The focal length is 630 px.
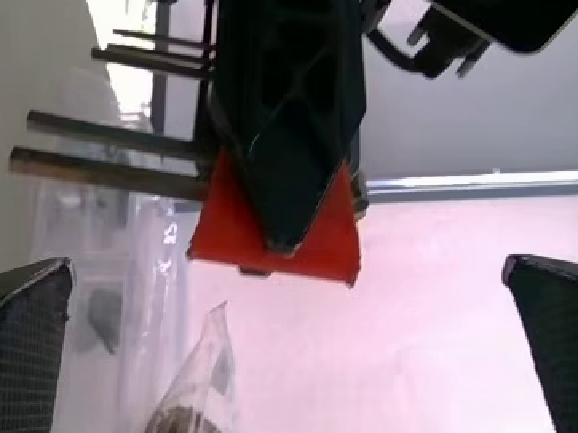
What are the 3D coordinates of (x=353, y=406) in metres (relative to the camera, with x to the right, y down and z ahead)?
(0.086, 0.255, 0.858)

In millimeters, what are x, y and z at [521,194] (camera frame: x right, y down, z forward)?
(383, -36, 1120)

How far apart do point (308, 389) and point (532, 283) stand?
0.794m

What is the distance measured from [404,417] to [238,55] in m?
0.822

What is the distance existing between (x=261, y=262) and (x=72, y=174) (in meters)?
0.044

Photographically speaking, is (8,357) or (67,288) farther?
(67,288)

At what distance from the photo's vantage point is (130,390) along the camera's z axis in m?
0.418

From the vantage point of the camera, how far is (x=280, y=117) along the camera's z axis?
0.103 meters

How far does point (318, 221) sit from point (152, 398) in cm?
34.7

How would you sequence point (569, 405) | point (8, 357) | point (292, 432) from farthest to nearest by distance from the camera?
1. point (292, 432)
2. point (569, 405)
3. point (8, 357)

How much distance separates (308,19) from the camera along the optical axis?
0.106 meters

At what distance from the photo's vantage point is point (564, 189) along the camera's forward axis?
1.136 meters

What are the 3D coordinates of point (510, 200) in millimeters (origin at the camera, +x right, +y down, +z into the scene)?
(354, -24, 1086)

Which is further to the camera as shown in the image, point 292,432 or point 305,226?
point 292,432

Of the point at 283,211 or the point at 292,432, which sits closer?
the point at 283,211

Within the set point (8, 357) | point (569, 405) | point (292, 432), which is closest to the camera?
point (8, 357)

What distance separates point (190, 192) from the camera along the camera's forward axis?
12.0cm

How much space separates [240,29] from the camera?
0.346 ft

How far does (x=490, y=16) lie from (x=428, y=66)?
3.2 cm

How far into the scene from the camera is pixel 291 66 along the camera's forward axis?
0.104 m

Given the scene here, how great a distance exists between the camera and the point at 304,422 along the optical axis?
2.752 feet

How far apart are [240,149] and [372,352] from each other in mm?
839

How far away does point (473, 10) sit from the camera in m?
0.175
